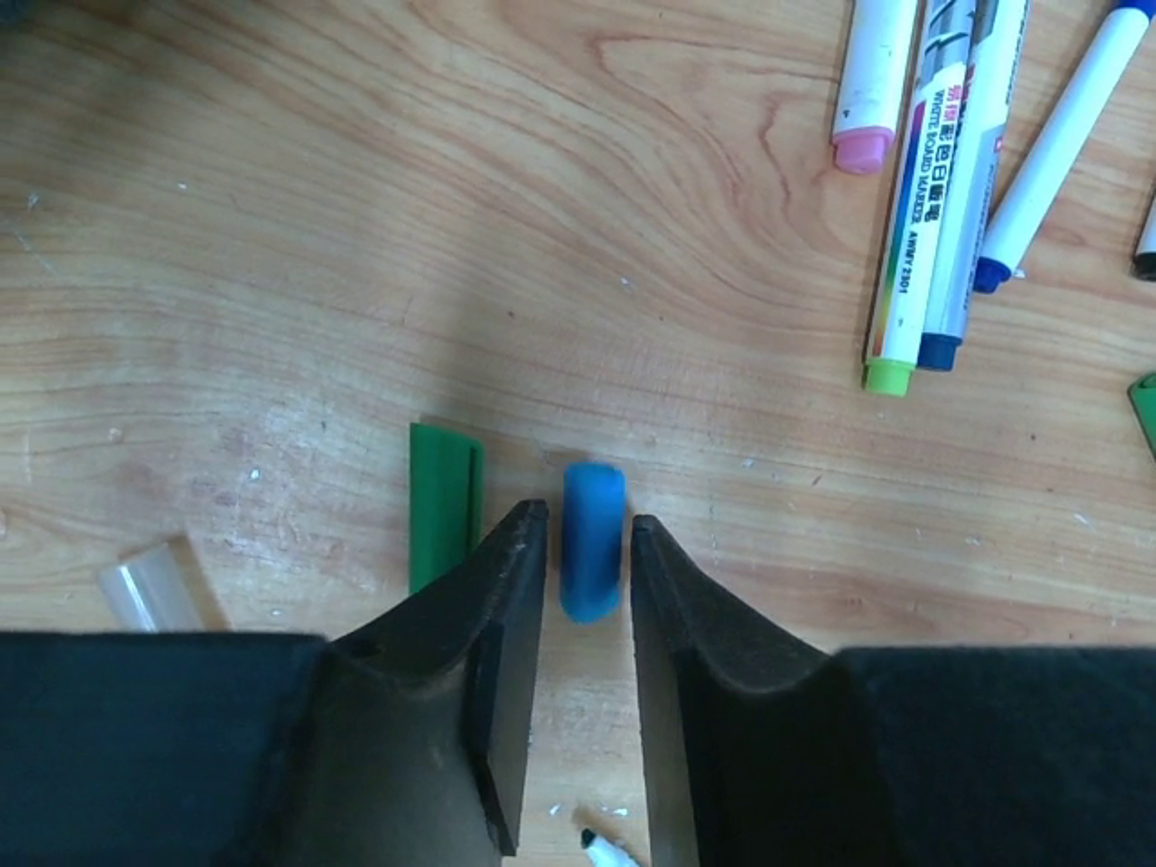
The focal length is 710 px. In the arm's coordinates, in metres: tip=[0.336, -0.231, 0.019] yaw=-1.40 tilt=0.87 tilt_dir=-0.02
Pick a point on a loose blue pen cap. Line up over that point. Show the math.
Loose blue pen cap: at (591, 539)
Going straight down, the gripper lands at: (585, 527)
Gap right in the picture ≈ 0.000 m
Gap up in the picture ≈ -0.001 m
Picture right, in the arm's axes = (cos(yaw), sin(yaw)) = (cos(-1.40), sin(-1.40)) = (0.170, -0.985)
Picture up, in the arm's axes = (-sin(yaw), cos(yaw)) = (0.985, 0.170)
Move = gap right × picture right + gap up × picture up = 0.000 × (0.170, -0.985) + (-0.001) × (0.985, 0.170) = (-0.001, 0.000) m
New position = tip + move = (0.336, -0.231) + (-0.001, 0.000) = (0.335, -0.231) m
Distance to move = √((-0.001)² + 0.000²) = 0.001 m
Lined up to begin with (within 0.02 m)? 0.001 < 0.02, so yes
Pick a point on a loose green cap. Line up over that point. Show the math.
Loose green cap: at (441, 504)
Going straight down, the gripper lands at: (585, 527)
Gap right in the picture ≈ -0.030 m
Gap up in the picture ≈ 0.005 m
Picture right, in the arm's axes = (cos(yaw), sin(yaw)) = (cos(-1.40), sin(-1.40)) = (0.170, -0.985)
Picture up, in the arm's axes = (-sin(yaw), cos(yaw)) = (0.985, 0.170)
Move = gap right × picture right + gap up × picture up = -0.030 × (0.170, -0.985) + 0.005 × (0.985, 0.170) = (0.000, 0.030) m
New position = tip + move = (0.336, -0.231) + (0.000, 0.030) = (0.336, -0.201) m
Distance to move = √(0.000² + 0.030²) = 0.030 m
Lined up to begin with (within 0.02 m)? 0.030 ≥ 0.02, so no
